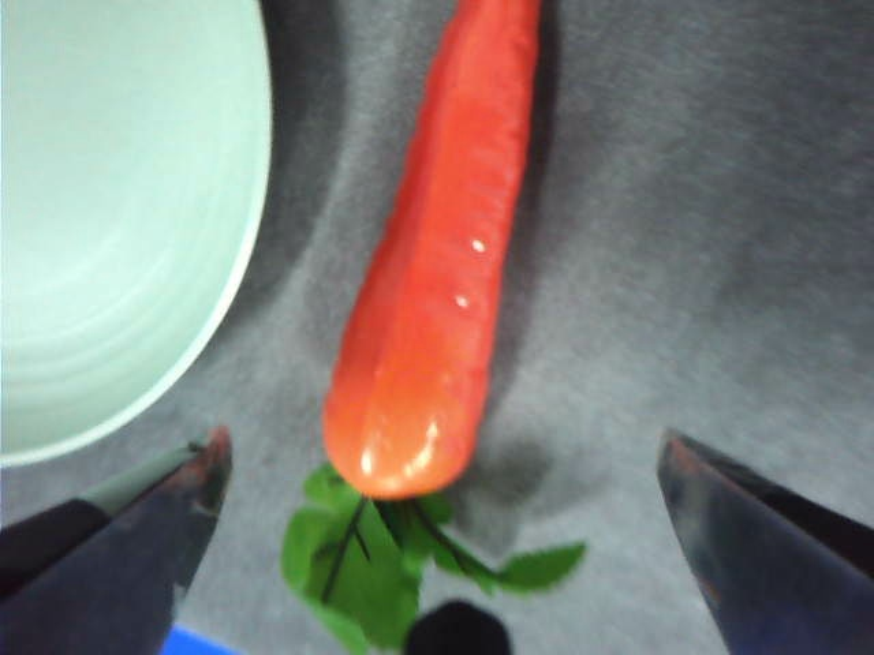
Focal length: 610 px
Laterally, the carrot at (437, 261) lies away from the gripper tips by 0.002 m left.
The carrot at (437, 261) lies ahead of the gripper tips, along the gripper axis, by 0.026 m.
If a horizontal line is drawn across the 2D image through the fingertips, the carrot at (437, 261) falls above it.
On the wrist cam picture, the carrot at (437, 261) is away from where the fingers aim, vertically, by 0.034 m up.
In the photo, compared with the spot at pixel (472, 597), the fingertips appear higher.
